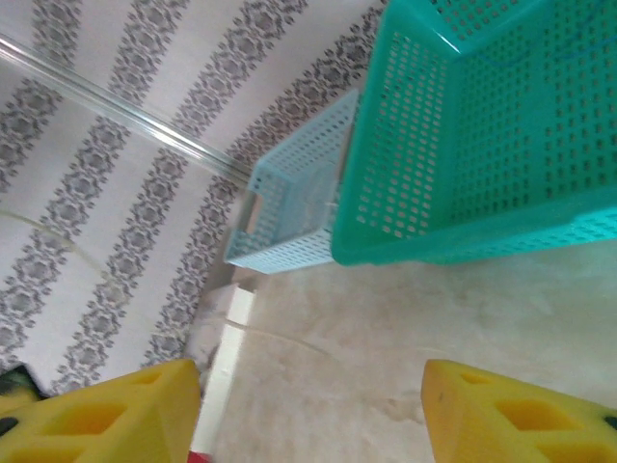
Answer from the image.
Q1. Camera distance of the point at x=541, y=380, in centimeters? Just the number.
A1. 25.3

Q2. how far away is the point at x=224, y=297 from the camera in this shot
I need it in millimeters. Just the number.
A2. 690

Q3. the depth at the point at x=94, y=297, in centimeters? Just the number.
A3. 71.9

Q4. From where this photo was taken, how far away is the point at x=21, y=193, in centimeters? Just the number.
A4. 68.5

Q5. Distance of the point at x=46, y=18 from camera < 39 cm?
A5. no

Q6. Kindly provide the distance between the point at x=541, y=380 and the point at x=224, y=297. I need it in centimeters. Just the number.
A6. 53.6

